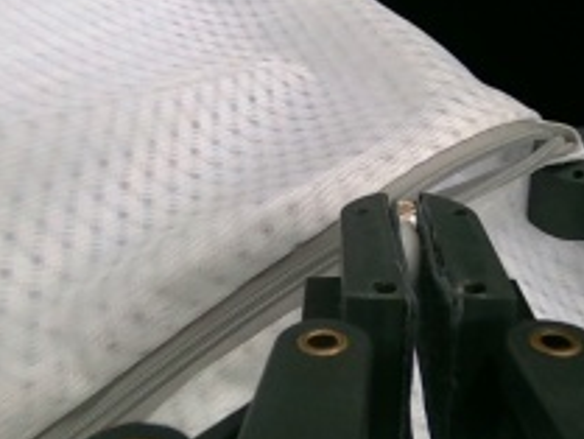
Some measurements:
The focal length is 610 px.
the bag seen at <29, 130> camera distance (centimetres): 16
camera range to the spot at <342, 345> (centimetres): 7
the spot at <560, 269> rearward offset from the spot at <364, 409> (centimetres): 11
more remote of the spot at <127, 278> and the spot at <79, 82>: spot at <79, 82>
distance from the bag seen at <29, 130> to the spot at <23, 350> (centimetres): 8
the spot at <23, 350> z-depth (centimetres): 10
